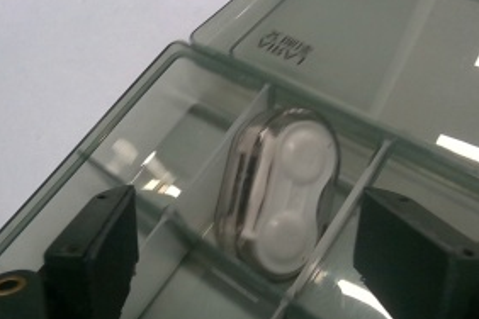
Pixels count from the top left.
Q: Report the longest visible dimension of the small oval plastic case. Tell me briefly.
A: around 0.060 m
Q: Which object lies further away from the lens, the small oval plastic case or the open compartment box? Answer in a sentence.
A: The farther one is the open compartment box.
